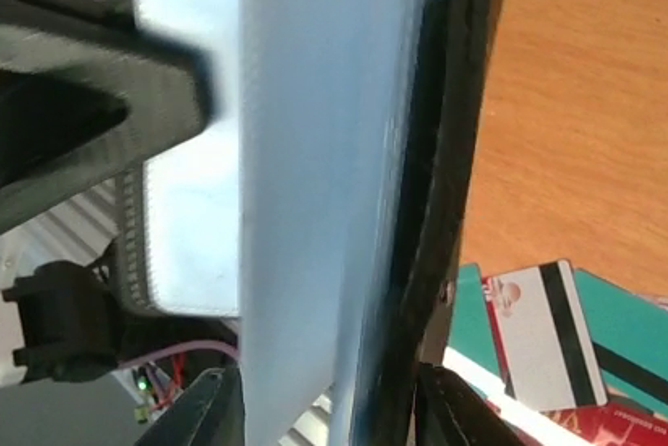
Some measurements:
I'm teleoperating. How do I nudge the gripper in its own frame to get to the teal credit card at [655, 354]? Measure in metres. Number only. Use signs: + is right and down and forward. 0.183, 0.172, 0.206
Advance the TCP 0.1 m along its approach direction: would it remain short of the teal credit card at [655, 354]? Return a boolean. true
